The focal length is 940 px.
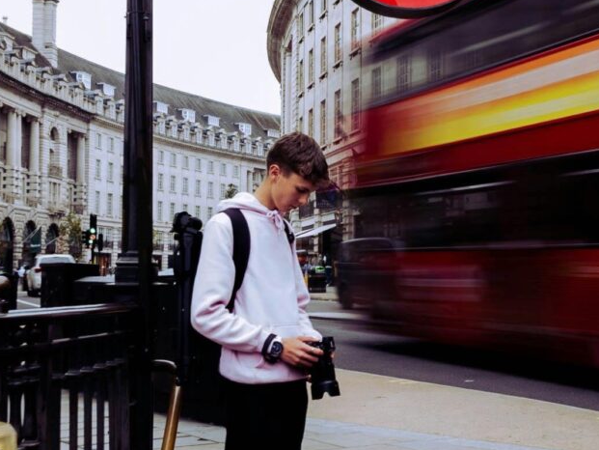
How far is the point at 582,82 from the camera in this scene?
9.27 metres

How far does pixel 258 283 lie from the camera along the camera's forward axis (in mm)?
3198

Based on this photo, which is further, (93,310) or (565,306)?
(565,306)

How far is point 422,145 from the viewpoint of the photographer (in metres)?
12.0

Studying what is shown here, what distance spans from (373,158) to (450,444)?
22.0ft

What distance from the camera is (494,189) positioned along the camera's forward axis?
1058 cm

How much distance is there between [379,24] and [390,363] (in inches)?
919

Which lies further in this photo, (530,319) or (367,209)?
(367,209)

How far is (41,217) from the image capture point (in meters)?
81.3

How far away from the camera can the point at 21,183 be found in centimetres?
7881

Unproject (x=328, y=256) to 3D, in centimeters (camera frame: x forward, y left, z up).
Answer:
(4393, -137, -147)

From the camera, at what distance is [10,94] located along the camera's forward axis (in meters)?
76.9

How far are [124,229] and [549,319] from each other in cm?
675

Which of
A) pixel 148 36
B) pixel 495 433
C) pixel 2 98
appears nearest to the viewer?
pixel 148 36

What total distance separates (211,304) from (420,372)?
30.9ft

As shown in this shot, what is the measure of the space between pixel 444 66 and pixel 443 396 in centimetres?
424

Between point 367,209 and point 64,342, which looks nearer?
point 64,342

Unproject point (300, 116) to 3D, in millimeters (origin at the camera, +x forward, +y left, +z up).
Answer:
(51100, -65, 5921)

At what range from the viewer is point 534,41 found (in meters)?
10.1

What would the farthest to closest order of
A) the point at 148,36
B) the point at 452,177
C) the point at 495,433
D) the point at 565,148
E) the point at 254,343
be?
the point at 452,177
the point at 565,148
the point at 495,433
the point at 148,36
the point at 254,343

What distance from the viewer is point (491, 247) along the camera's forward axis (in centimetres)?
1070

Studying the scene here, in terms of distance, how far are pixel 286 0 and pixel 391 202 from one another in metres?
43.4

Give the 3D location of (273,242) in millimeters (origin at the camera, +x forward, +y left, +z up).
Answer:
(3233, 88, -61)
